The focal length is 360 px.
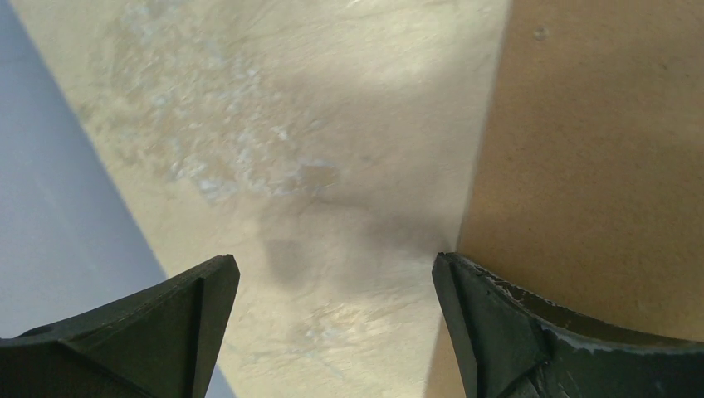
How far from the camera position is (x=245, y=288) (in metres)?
0.188

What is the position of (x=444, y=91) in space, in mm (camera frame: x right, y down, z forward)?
(31, -40, 127)

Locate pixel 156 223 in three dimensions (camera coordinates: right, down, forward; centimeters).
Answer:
(-10.6, 1.1, 18.7)

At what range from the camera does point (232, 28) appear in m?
0.139

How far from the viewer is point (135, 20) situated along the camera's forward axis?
0.485ft

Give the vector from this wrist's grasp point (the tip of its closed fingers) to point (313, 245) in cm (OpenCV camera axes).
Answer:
(-1.3, -0.5, 1.8)

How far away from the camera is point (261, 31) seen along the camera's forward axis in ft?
0.446

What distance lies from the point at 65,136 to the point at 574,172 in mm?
237

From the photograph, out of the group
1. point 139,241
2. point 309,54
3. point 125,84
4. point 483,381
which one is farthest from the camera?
point 139,241

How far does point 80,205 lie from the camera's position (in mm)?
201

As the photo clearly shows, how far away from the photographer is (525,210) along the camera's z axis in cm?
13.5

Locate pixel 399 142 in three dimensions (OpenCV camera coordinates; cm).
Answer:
(1.6, -2.3, 13.8)

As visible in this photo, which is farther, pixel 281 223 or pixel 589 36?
pixel 281 223

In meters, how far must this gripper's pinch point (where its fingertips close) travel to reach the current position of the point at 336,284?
0.027

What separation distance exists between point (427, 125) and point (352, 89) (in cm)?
3.1

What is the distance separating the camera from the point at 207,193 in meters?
0.171

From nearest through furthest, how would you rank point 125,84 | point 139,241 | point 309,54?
point 309,54, point 125,84, point 139,241

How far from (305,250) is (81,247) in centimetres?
14.2

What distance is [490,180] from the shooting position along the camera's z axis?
0.135 meters

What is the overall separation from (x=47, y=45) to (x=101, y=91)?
3.2cm

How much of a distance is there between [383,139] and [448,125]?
0.025 metres

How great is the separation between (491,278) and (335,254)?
7.5cm

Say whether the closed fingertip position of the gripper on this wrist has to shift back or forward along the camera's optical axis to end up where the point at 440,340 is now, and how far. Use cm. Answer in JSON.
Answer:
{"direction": "forward", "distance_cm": 2.0}

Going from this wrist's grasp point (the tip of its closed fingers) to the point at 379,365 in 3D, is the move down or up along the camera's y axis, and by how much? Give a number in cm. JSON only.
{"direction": "down", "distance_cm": 5.9}

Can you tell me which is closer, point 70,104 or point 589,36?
point 589,36

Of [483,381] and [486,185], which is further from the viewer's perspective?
[486,185]

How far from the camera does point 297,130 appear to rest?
0.483ft
